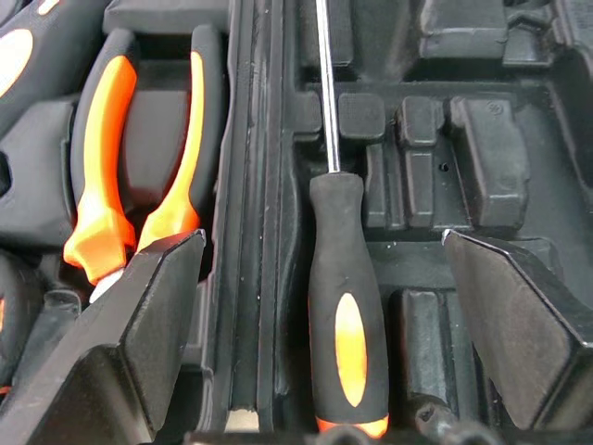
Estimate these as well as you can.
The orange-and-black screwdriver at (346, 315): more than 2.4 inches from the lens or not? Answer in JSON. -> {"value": true}
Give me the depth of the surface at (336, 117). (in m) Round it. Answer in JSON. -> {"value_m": 0.13}
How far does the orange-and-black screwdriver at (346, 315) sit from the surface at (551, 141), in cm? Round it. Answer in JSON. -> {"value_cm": 11}
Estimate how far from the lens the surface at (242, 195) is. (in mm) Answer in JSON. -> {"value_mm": 117}
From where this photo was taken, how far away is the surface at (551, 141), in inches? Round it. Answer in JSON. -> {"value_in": 6}
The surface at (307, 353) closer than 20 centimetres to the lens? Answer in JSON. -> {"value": true}
